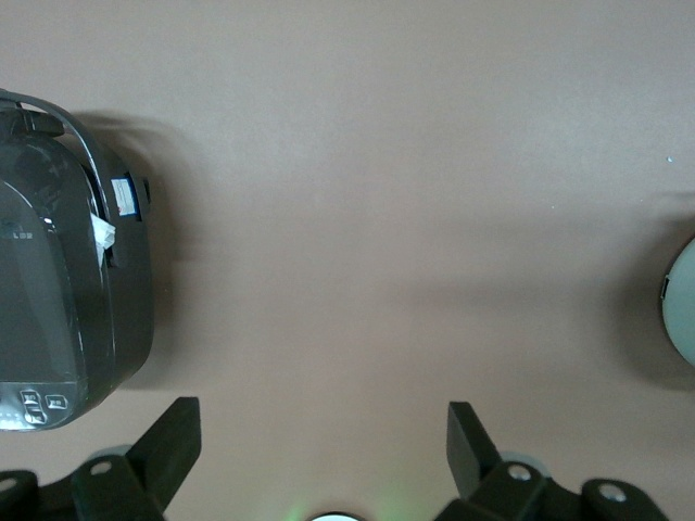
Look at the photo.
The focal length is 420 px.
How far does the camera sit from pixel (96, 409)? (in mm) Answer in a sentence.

I'd estimate 683 mm.

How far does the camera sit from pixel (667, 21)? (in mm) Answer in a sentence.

I'd estimate 520 mm.

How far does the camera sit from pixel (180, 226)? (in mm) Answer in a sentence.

I'd estimate 610 mm.

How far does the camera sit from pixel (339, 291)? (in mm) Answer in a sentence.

I'd estimate 617 mm.

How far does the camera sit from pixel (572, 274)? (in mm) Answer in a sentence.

I'd estimate 594 mm.

